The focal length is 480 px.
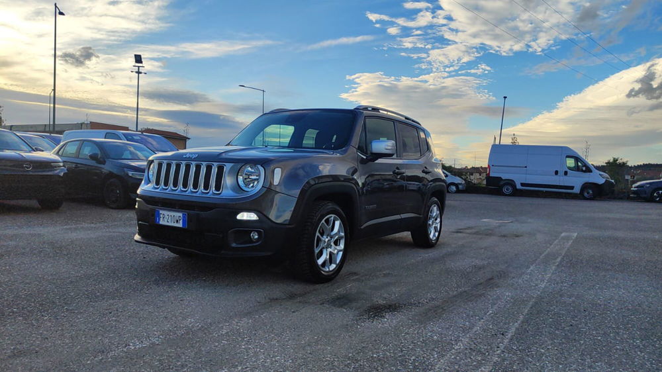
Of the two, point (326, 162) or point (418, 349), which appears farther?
point (326, 162)

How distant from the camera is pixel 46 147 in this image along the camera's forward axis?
1483 cm

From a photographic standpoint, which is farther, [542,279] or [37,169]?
[37,169]

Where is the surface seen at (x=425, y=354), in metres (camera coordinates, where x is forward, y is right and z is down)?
(3.02, 0.59, 1.05)

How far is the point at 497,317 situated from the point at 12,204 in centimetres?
1063

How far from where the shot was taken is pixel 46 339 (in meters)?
3.07

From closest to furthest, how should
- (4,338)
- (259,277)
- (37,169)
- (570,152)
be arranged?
(4,338) → (259,277) → (37,169) → (570,152)

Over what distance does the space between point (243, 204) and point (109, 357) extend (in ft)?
5.44

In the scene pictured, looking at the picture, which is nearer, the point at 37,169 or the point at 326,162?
the point at 326,162

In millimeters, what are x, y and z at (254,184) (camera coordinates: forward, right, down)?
(4242, -670, -14)

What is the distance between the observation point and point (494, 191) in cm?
2666

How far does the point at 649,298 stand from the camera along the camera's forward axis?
4.57 meters

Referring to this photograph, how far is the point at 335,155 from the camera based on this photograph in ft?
16.1

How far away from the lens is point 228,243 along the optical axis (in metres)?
4.20

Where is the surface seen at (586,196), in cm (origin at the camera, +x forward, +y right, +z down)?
(2261, 1191, 48)

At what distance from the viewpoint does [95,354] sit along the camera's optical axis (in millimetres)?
2879

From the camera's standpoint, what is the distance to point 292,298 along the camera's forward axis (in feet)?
13.7

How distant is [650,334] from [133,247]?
5499mm

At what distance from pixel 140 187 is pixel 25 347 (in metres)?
2.26

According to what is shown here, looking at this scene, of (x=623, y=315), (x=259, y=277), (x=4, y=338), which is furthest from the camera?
(x=259, y=277)

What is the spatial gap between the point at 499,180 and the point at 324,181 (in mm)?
21346

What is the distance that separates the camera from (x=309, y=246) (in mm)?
4445

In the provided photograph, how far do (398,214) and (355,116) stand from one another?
1394 millimetres
